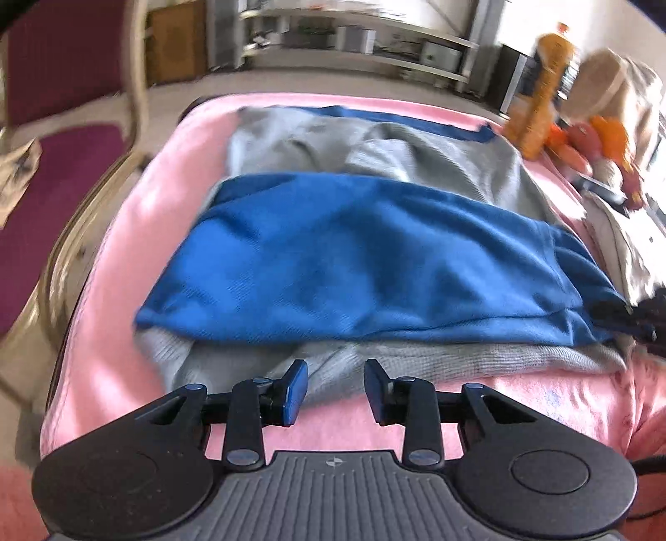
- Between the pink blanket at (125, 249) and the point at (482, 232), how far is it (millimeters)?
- They're about 303 millimeters apart.
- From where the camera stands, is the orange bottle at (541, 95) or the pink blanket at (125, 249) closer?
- I'd say the pink blanket.
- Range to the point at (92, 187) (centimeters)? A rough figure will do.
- Around 26 centimeters.
